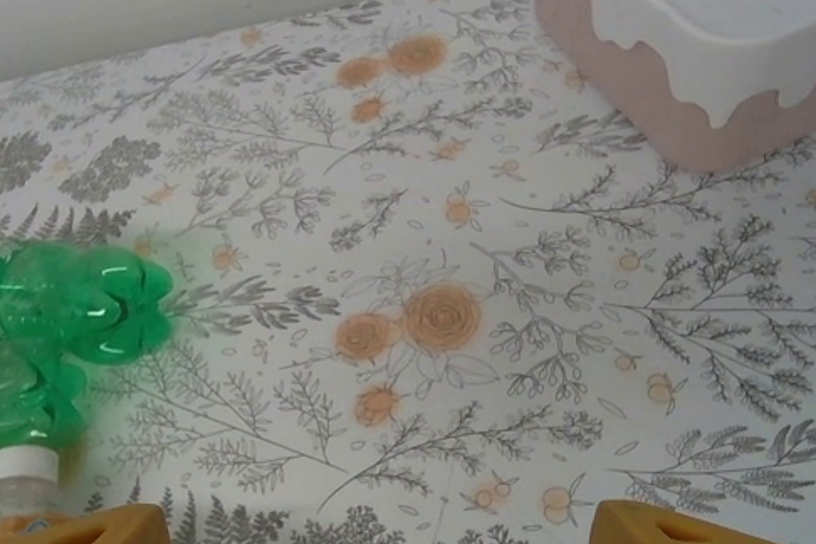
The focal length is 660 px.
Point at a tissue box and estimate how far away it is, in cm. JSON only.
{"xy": [737, 20], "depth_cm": 27.7}
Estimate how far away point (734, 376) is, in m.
0.286
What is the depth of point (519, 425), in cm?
29.8
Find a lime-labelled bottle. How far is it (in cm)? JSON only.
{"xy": [93, 301], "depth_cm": 32.5}
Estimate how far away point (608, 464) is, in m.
0.280
